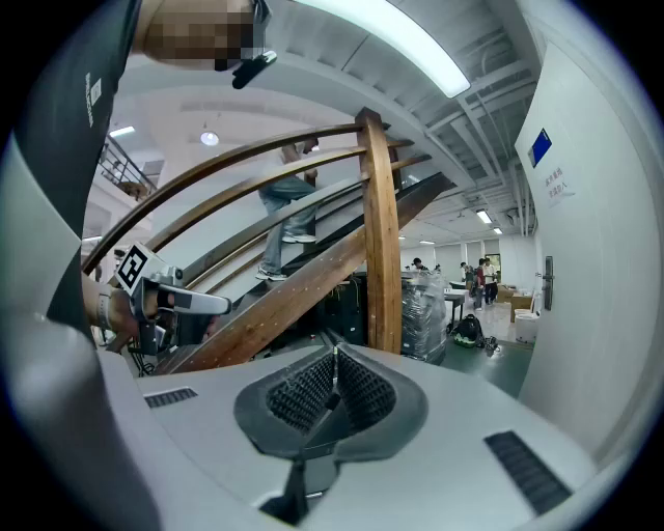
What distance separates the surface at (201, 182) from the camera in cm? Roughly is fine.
About 147 centimeters.
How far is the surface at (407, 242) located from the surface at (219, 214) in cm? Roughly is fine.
About 479 centimeters.
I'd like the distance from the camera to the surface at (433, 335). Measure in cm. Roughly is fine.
About 132 centimeters.
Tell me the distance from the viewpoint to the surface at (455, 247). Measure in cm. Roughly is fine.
About 468 centimeters.
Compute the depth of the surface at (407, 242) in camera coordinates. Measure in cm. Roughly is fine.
About 469 centimeters.
